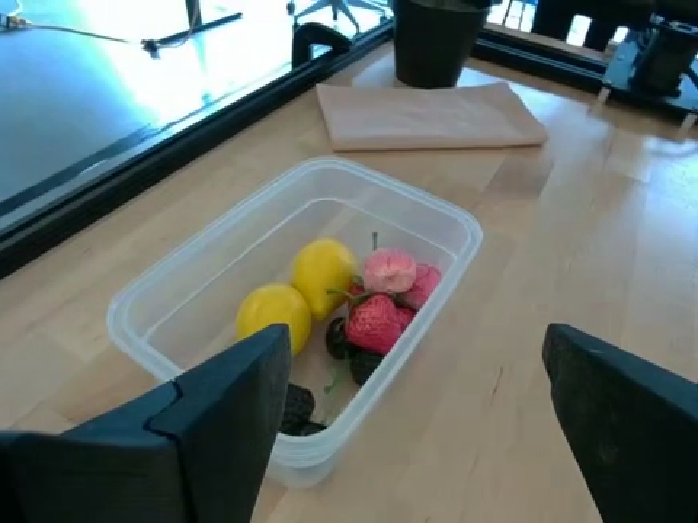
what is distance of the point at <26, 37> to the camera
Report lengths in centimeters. 238.3 centimeters
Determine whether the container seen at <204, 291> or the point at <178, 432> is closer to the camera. The point at <178, 432>
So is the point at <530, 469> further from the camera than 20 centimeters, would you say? Yes
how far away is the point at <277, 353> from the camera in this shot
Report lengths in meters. 0.100 meters
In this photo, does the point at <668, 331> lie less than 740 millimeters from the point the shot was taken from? Yes
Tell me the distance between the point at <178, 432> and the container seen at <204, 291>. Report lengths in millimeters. 191 millimeters
